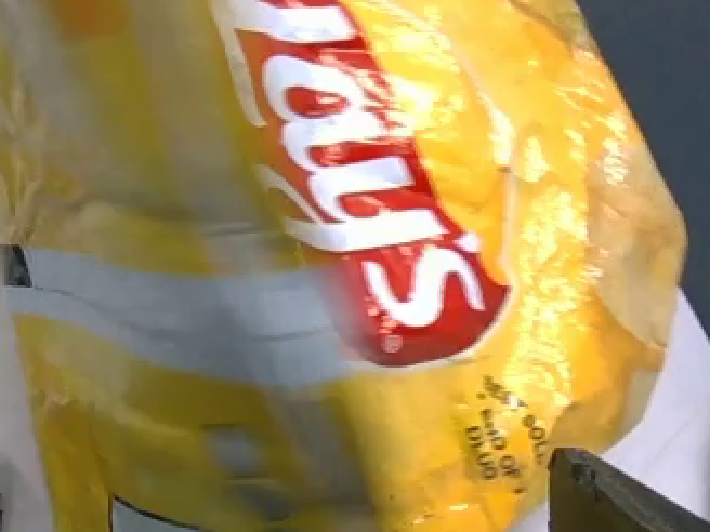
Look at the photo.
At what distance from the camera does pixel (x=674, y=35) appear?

Depth: 38.4 centimeters.

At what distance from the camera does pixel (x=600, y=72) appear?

Depth: 22.0 centimeters.

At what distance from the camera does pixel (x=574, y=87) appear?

Depth: 21.5 centimeters.

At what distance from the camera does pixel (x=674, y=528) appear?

Depth: 10.5 centimeters.

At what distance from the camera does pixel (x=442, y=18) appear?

Depth: 20.3 centimeters.

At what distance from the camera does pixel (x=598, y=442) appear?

Depth: 19.6 centimeters.

